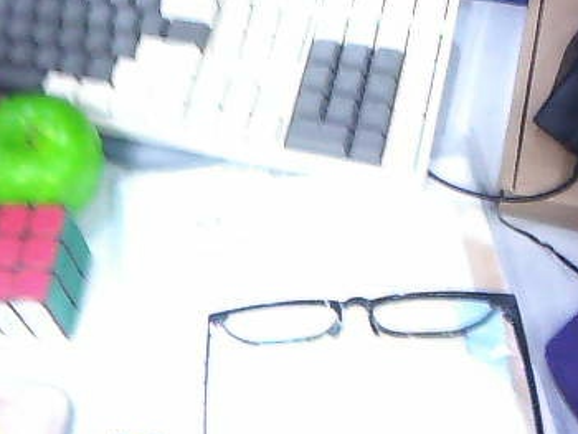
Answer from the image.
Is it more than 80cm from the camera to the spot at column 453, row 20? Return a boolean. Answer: false
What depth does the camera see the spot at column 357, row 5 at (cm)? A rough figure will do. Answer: 47cm
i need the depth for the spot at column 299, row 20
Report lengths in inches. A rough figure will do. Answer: 18in
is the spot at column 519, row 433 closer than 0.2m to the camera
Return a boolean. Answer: false
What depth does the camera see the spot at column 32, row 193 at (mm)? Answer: 407mm
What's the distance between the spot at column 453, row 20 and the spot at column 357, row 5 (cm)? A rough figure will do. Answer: 6cm
